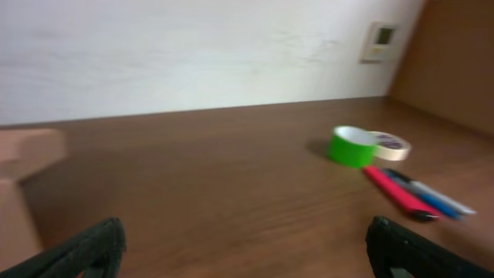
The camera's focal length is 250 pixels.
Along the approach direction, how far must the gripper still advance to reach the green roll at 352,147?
349 mm.
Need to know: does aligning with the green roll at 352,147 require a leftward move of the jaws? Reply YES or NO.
NO.
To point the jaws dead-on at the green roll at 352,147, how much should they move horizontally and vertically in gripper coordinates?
Right: 198 mm, down: 150 mm.
